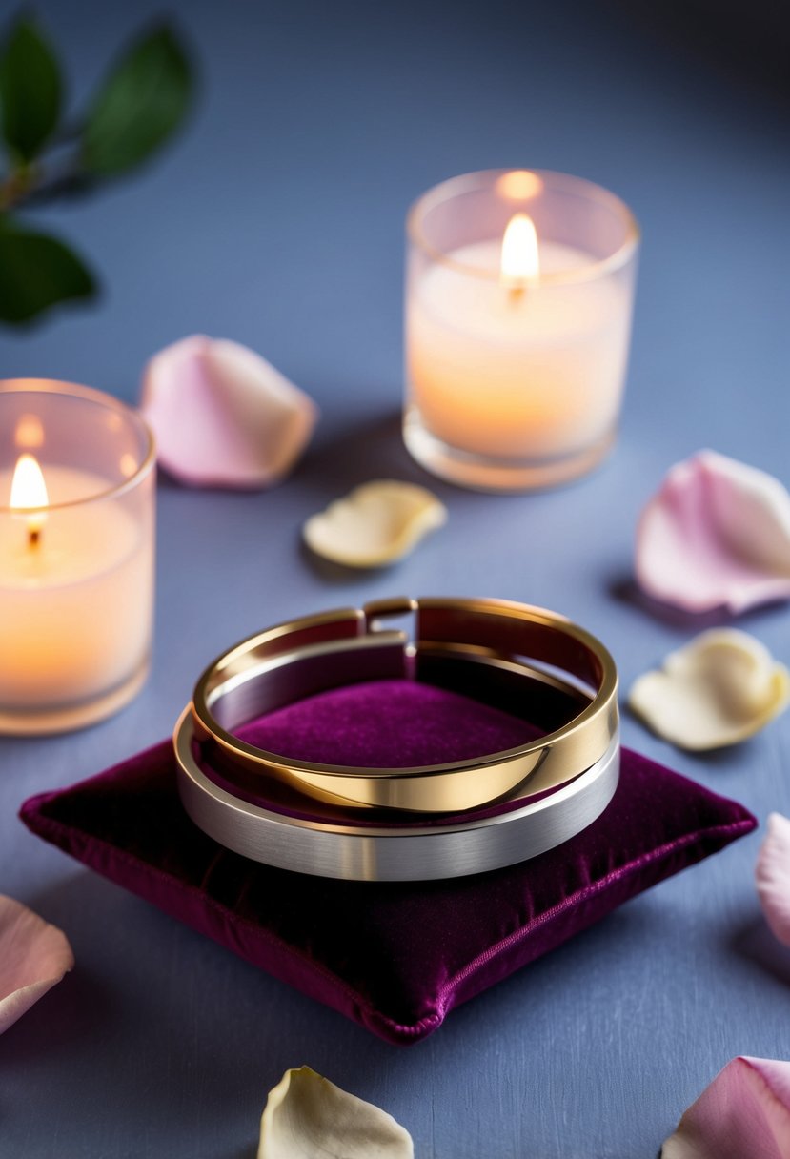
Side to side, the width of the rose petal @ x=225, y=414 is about 36mm.
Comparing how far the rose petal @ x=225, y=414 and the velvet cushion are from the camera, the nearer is the velvet cushion.
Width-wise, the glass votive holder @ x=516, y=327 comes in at 45mm.
